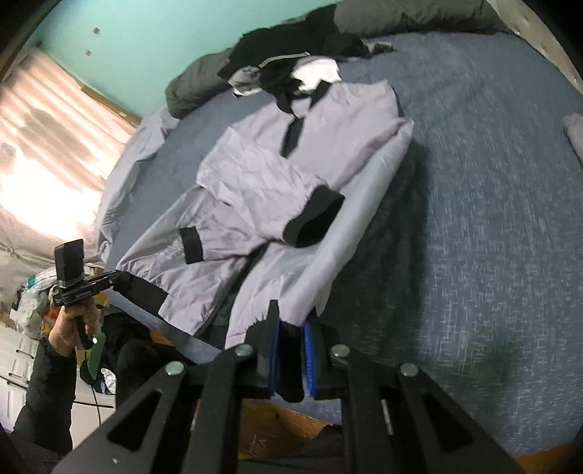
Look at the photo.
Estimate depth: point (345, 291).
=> About 295 mm
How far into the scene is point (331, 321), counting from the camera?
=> About 287 mm
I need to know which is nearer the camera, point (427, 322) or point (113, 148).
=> Point (427, 322)
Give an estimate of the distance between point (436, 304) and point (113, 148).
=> About 2236 mm
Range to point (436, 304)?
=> About 226 mm
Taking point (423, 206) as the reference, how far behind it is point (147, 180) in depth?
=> About 732 mm
